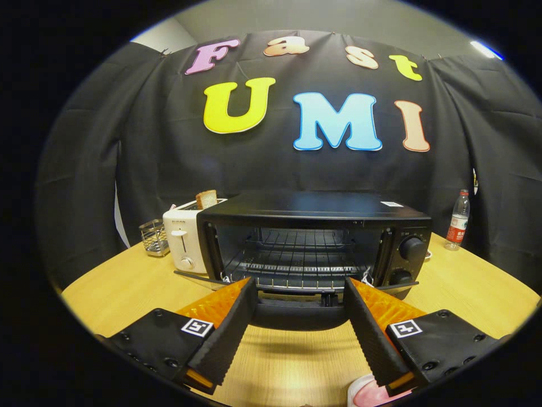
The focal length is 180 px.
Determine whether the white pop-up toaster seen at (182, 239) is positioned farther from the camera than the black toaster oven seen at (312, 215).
Yes
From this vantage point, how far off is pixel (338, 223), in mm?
198 mm
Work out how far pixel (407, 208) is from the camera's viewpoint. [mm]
228 mm
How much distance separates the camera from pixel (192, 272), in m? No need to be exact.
0.36 m
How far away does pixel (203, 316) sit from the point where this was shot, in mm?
80 mm
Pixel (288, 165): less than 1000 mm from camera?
Yes
